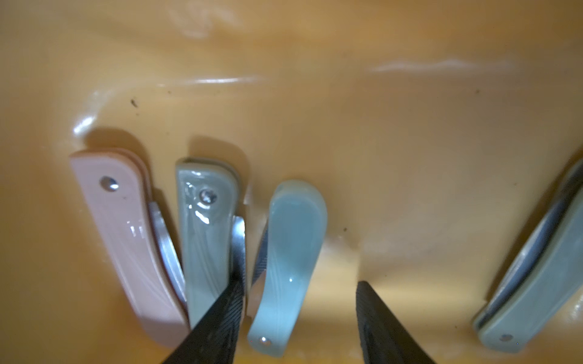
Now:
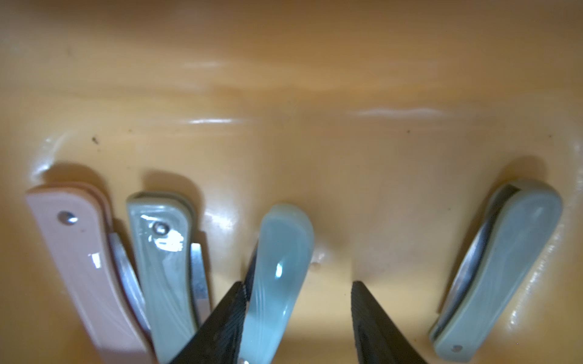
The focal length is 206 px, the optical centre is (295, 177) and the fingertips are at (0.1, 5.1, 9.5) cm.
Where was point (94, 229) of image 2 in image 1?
[135, 197]
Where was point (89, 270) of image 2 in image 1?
[130, 239]
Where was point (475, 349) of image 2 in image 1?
[528, 340]
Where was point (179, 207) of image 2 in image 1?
[226, 174]
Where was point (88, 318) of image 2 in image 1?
[129, 287]
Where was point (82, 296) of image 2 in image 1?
[123, 265]
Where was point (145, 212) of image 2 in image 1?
[191, 178]
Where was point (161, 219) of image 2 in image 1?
[208, 187]
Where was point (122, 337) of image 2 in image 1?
[161, 307]
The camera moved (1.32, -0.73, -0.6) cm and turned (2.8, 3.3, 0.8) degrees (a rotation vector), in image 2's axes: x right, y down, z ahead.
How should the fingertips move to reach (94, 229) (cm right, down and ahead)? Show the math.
Same point in image 1: (135, 197)
Lens distortion: small
Corrected for the turn = (135, 197) rotated by (-2.8, -3.3, -0.8) degrees = (114, 211)
Parallax in x = 114 - 94 = 20 px
Pixels from centre = 114 - 295 = -181 px
Depth = (focal length * move right - pixels from centre * move ahead) / parallax = (206 * 1.32 - (-181) * (-0.6)) / 20 = (271.92 - 108.6) / 20 = 163.32 / 20 = 8.2 cm
Right of the camera = (x - centre x) * depth / focal length = (94 - 295) * 8.2 / 206 = -8.0 cm
Down from the camera = (y - centre y) * depth / focal length = (229 - 177) * 8.2 / 206 = 2.1 cm
Offset = (right, down, depth) - fingertips = (-8.0, 2.1, 8.2) - (0.1, 5.1, 9.5) = (-8.1, -3.0, -1.3) cm
Would closing now pinch that exact spot? no
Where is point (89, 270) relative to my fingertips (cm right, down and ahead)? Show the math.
Same point in image 1: (130, 239)
Lens distortion: small
Corrected for the turn = (130, 239) rotated by (-2.8, -3.3, -0.8) degrees = (107, 256)
Parallax in x = 107 - 89 = 18 px
Pixels from centre = 107 - 295 = -188 px
Depth = (focal length * move right - pixels from centre * move ahead) / parallax = (206 * 1.32 - (-188) * (-0.6)) / 18 = (271.92 - 112.8) / 18 = 159.12 / 18 = 8.8 cm
Right of the camera ≈ -8.9 cm
Down from the camera ≈ 3.8 cm
Offset = (right, down, depth) - fingertips = (-8.9, 3.8, 8.8) - (0.1, 5.1, 9.5) = (-9.0, -1.3, -0.7) cm
Would closing now pinch that exact spot? no
